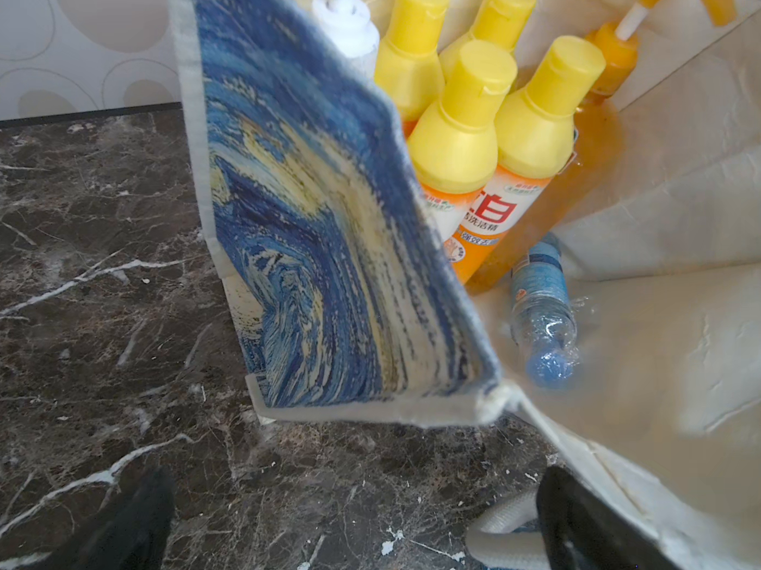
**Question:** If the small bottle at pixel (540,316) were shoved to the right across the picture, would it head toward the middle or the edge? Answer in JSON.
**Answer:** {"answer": "the edge"}

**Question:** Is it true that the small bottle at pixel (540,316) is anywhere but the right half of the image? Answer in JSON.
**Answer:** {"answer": "no"}

